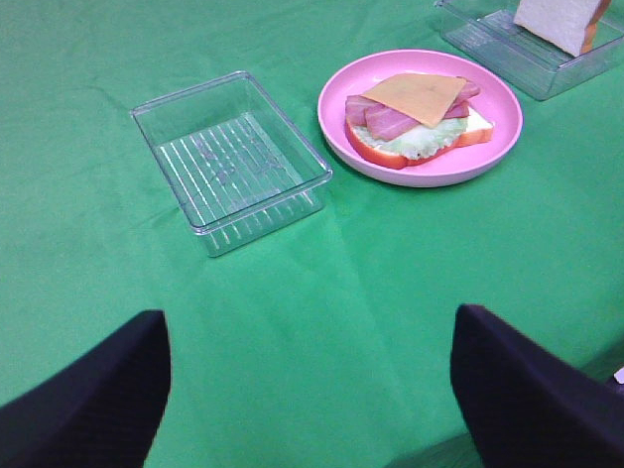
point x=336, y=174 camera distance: 50.0 cm
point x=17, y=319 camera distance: 40.5 cm
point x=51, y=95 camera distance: 59.5 cm
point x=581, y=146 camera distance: 51.5 cm
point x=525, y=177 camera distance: 48.9 cm
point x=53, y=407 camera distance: 7.7 cm
